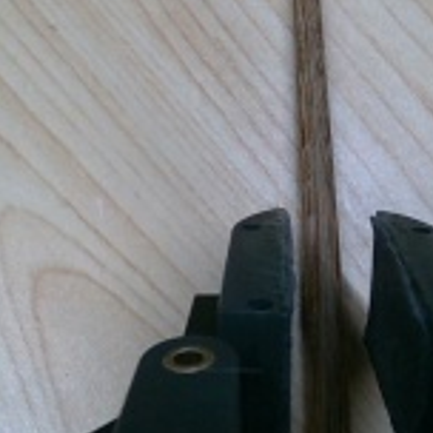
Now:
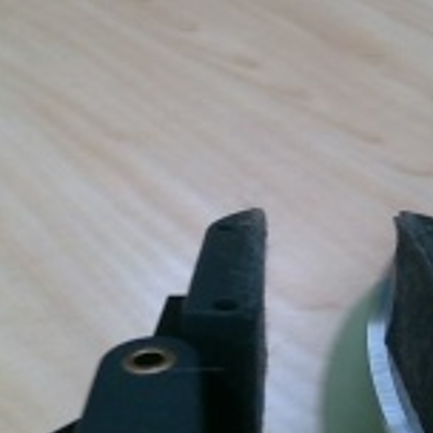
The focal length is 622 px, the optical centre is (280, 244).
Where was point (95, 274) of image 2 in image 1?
[426, 188]
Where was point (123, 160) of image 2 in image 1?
out of view
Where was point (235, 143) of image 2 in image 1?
out of view
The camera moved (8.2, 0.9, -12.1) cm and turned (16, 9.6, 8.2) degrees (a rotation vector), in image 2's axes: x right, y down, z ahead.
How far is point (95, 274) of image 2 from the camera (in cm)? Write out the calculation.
In image 1: (426, 188)
Lens distortion: small
Corrected for the turn = (426, 188) rotated by (-16, -9.6, -8.2) degrees = (323, 350)
Parallax in x = 323 − 95 = 228 px
Pixels from centre = 323 − 280 = 43 px
Depth = (focal length × move right − pixels from centre × move ahead) / parallax = (622 × 8.2 − 43 × (-12.1)) / 228 = (5100.4 − (-520.3)) / 228 = 5620.7 / 228 = 24.7 cm
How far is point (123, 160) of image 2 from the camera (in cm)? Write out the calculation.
In image 1: out of view, so can't triangulate
Depth by eye ≈ 28.9 cm
